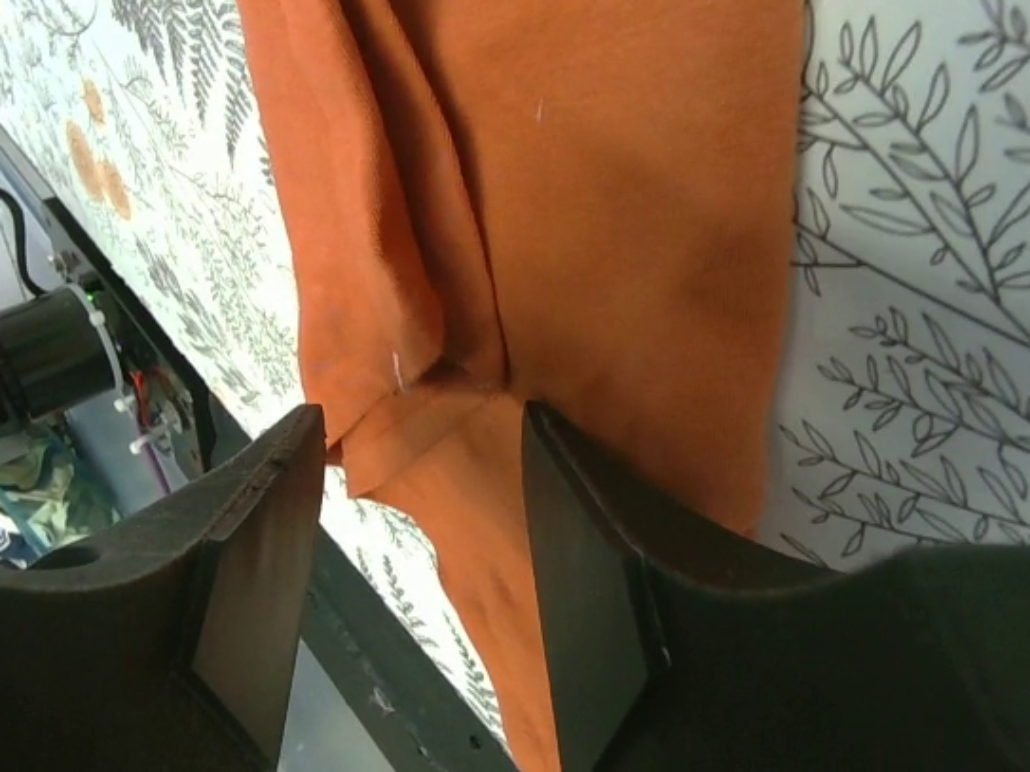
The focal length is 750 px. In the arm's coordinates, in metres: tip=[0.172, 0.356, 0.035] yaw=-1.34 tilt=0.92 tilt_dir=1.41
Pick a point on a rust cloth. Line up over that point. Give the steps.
Rust cloth: pixel (600, 128)
Going straight down, the gripper lands at: (473, 394)
Gap right in the image ≈ 0.022 m
Gap up in the image ≈ 0.062 m
Image right, in the arm's axes = (cos(yaw), sin(yaw)) = (cos(-1.34), sin(-1.34)) = (0.229, -0.973)
Image up, in the arm's axes = (-sin(yaw), cos(yaw)) = (0.973, 0.229)
Move = gap right · image right + gap up · image up = 0.022 · (0.229, -0.973) + 0.062 · (0.973, 0.229) = (0.065, -0.007) m
Goal = tip + move = (0.172, 0.356) + (0.065, -0.007) = (0.237, 0.349) m
Length of the move = √(0.065² + (-0.007)²) = 0.065 m
Lined up before moving (within 0.02 m)? 0.065 ≥ 0.02, so no
